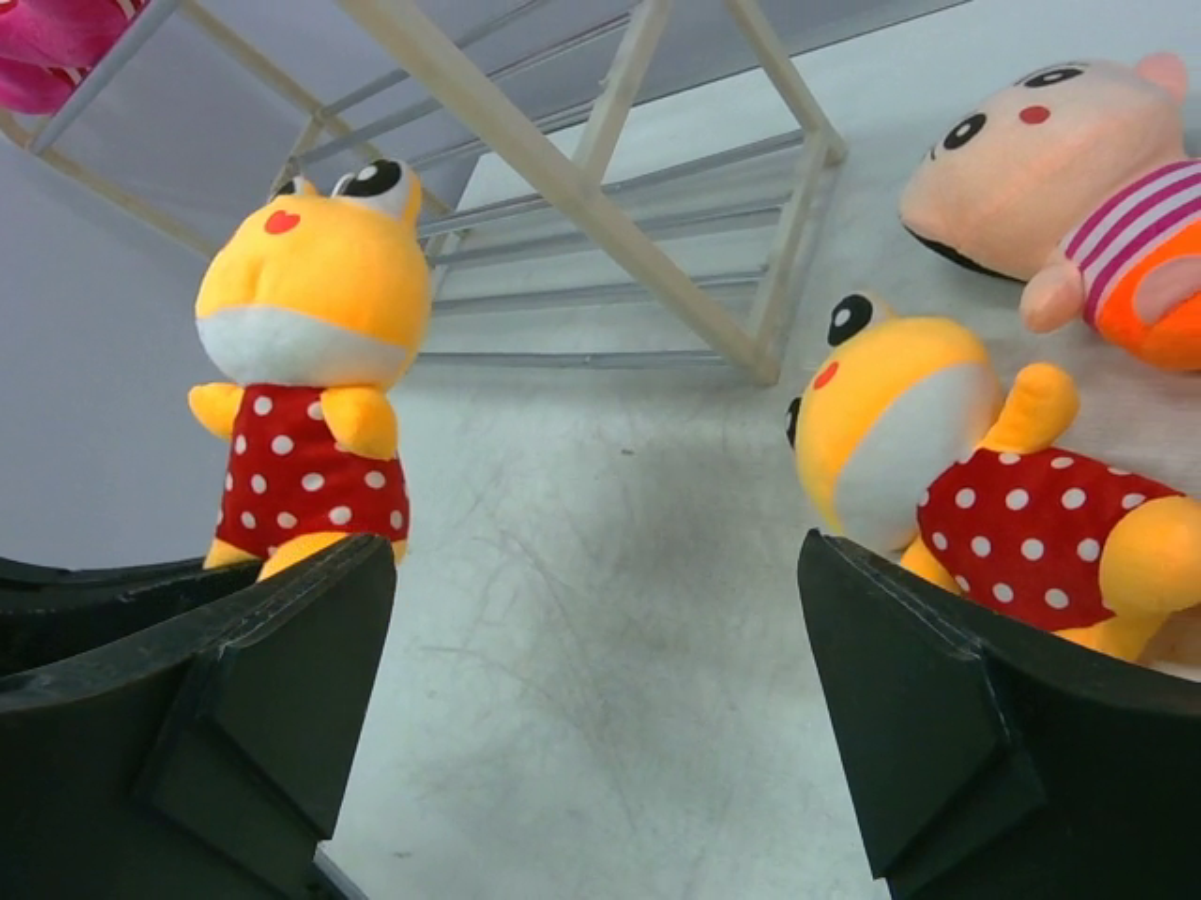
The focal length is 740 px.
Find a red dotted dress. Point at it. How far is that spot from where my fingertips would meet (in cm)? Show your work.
Where the fingertips would meet: pixel (581, 540), depth ≈ 14.9 cm
Red dotted dress: pixel (293, 482), depth ≈ 30.0 cm
Ahead = object depth − fingertip depth = 30.0 − 14.9 = 15.1 cm
Right of the fingertips ≈ -12.0 cm
Down from the fingertips ≈ -0.4 cm
Distance = √(ahead² + right² + down²) = √(15.1² + (-12.0)² + (-0.4)²) = 19.3 cm
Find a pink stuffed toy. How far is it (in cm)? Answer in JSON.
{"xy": [1061, 188], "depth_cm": 31.3}
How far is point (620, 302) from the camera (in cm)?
59.9
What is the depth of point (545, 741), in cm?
46.3
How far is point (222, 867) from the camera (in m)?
0.09
